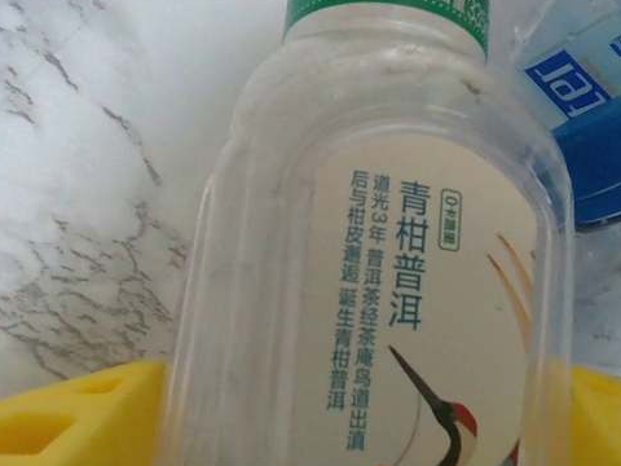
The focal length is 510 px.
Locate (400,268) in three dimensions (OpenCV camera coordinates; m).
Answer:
(0.012, 0.005, 0.068)

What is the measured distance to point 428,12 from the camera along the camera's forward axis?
7.7cm

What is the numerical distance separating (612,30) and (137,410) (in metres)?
0.123

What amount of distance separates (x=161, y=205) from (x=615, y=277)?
13.2cm

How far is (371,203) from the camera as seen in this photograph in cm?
6.9

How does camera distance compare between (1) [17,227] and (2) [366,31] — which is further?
(1) [17,227]

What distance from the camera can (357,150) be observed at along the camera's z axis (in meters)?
0.070

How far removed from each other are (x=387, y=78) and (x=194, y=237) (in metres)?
0.052

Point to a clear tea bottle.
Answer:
(365, 177)

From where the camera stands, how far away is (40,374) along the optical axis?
0.327ft

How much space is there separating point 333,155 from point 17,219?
68 millimetres

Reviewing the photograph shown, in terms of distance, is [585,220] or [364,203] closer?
[364,203]

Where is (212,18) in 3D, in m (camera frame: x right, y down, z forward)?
(-0.023, -0.050, 0.119)

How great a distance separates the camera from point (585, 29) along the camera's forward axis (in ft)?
0.369

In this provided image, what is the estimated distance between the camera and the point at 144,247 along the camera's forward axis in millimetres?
108

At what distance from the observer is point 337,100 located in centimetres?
7.2

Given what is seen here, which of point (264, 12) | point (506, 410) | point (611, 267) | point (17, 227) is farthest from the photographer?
point (611, 267)

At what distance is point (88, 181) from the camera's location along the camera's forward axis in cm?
10.7
